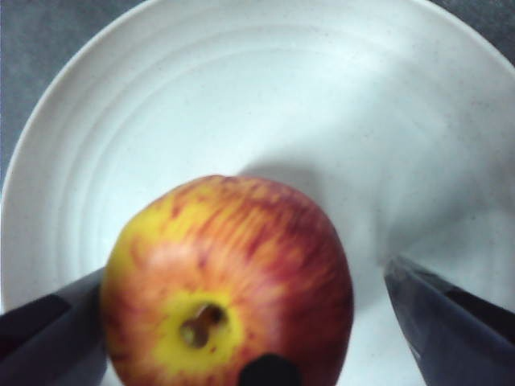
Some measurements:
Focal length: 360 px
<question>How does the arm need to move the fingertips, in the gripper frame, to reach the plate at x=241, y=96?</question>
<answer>The arm brings its fingertips to the plate at x=241, y=96 by translating the gripper 0.9 cm left, 5.6 cm up and 3.0 cm forward.</answer>
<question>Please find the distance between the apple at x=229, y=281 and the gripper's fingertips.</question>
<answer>The gap between the jaw tips and the apple at x=229, y=281 is about 5.6 cm.</answer>
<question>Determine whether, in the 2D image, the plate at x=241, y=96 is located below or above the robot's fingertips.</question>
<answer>In the 2D image, the plate at x=241, y=96 is above the robot's fingertips.</answer>
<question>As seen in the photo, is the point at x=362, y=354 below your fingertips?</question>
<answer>Yes.</answer>
